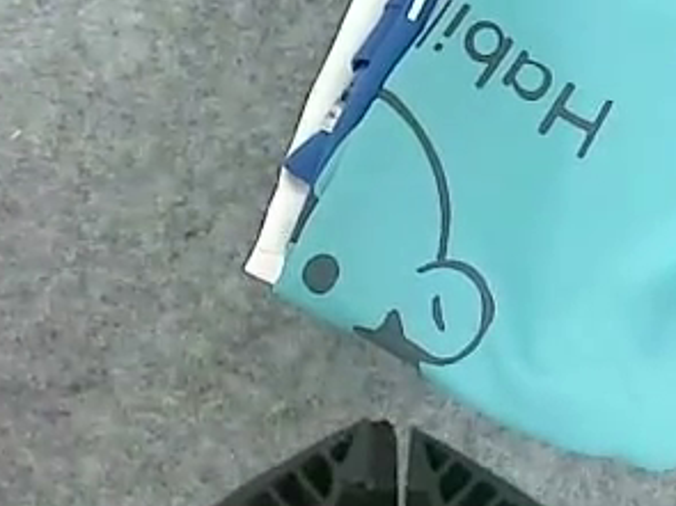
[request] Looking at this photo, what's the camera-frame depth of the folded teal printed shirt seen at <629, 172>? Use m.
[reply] 0.284 meters
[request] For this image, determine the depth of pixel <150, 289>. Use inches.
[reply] 12.5 inches
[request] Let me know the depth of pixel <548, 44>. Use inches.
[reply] 11.5 inches
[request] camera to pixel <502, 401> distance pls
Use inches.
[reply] 10.9 inches
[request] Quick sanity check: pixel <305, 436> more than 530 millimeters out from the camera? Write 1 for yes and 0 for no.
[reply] 0
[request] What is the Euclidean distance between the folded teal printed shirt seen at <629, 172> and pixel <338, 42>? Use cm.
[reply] 10.4 centimeters
